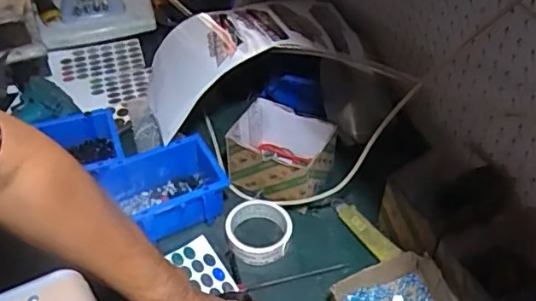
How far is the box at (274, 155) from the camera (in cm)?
83.7
